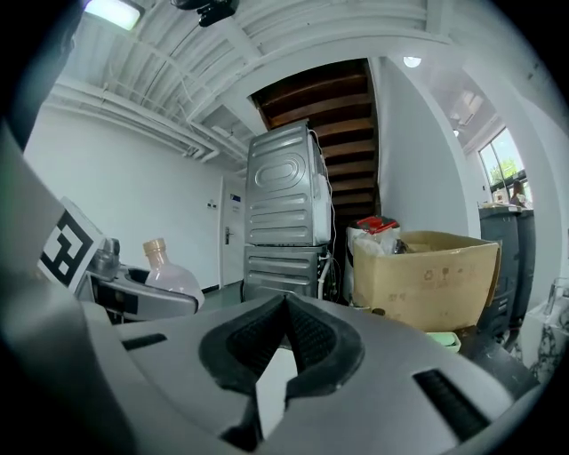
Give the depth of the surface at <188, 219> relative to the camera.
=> Approx. 1.78 metres
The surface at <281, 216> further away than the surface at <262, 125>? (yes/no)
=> No
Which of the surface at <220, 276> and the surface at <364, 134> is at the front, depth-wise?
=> The surface at <364, 134>
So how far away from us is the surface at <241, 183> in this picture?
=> Approx. 2.80 metres
